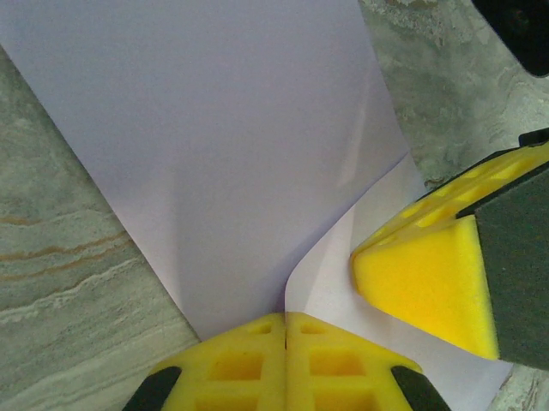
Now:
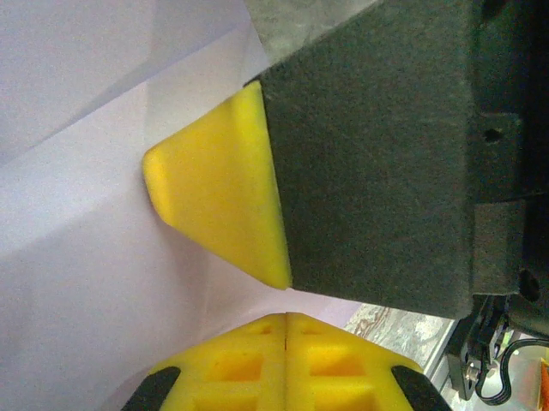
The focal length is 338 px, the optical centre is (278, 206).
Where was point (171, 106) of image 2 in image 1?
[366, 218]
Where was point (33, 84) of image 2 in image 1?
[300, 214]
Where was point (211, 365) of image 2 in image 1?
on the gripper
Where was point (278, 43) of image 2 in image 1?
[426, 162]
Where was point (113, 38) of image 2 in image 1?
[337, 179]
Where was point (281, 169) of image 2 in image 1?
[494, 269]
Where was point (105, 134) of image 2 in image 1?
[332, 241]
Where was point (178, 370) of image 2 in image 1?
on the gripper
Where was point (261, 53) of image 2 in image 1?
[415, 172]
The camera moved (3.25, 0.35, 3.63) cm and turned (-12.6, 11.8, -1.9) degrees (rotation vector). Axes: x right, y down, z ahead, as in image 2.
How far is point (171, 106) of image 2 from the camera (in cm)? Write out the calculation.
In image 1: (366, 218)
Lens distortion: small
Corrected for the turn = (366, 218) rotated by (12.6, -11.8, 1.9) degrees = (296, 145)
Parallax in x = 296 - 171 = 125 px
Pixels from centre = 296 - 278 = 18 px
Depth = (focal length * move right - pixels from centre * move ahead) / parallax = (338 * 3.25 - 18 * 3.63) / 125 = (1098.5 - 65.34) / 125 = 1033.16 / 125 = 8.3 cm
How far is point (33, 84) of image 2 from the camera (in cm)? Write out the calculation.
In image 1: (300, 214)
Lens distortion: small
Corrected for the turn = (300, 214) rotated by (12.6, -11.8, 1.9) degrees = (230, 138)
Parallax in x = 230 - 33 = 197 px
Pixels from centre = 230 - 278 = -48 px
Depth = (focal length * move right - pixels from centre * move ahead) / parallax = (338 * 3.25 - (-48) * 3.63) / 197 = (1098.5 - (-174.24)) / 197 = 1272.74 / 197 = 6.5 cm
